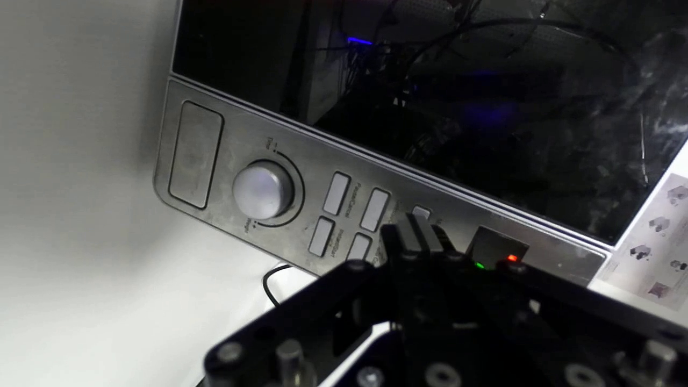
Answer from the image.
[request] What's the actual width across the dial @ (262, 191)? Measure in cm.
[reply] Roughly 3.3 centimetres.
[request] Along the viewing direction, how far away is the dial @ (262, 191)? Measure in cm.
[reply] 20.8 centimetres.
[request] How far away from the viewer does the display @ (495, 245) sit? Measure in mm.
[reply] 187 millimetres, roughly.
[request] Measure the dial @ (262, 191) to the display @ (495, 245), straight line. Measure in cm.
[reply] Estimated: 12.0 centimetres.
